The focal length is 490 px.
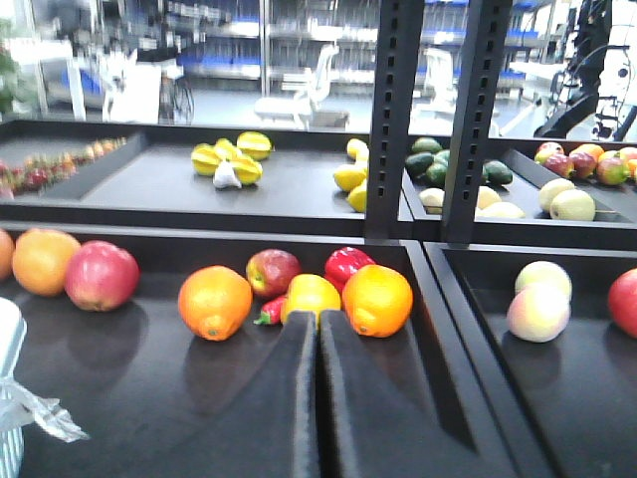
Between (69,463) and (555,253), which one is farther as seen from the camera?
(555,253)

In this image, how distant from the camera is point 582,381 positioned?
595mm

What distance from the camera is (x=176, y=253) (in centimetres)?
79.5

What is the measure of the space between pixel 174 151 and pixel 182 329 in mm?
918

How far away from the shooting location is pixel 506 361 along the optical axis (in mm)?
550

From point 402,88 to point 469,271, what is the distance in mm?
304

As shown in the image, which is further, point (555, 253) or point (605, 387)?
point (555, 253)

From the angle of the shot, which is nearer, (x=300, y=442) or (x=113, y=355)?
(x=300, y=442)

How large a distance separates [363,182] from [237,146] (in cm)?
44.3

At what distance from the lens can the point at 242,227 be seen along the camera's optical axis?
88.3 centimetres

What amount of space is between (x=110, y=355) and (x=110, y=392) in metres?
0.072

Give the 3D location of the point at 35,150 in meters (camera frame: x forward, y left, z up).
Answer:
(1.413, 0.812, 0.208)

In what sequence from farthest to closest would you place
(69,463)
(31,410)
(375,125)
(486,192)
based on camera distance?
(486,192) > (375,125) > (69,463) > (31,410)

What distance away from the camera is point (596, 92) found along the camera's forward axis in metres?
2.201

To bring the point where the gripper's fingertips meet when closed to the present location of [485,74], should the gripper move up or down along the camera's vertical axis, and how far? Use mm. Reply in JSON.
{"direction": "up", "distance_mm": 244}

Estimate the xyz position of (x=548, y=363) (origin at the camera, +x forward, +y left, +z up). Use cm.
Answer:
(62.6, -28.5, -17.6)

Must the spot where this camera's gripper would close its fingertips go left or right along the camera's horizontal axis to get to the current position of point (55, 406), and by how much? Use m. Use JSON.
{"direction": "left", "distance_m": 0.180}

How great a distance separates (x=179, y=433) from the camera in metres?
0.497

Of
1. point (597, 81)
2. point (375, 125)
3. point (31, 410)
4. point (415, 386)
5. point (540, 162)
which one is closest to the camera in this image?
point (31, 410)

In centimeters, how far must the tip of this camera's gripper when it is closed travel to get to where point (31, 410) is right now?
30.2

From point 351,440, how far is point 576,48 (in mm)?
2620

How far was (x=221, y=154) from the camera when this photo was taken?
1.278 m

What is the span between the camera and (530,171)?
52.43 inches

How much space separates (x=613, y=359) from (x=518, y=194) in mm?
655

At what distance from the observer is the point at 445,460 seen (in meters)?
0.062

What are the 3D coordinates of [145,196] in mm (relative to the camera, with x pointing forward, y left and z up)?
(1122, 397, 61)

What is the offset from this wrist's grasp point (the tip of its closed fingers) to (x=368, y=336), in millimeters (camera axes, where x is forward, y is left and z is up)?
(538, -63, -120)
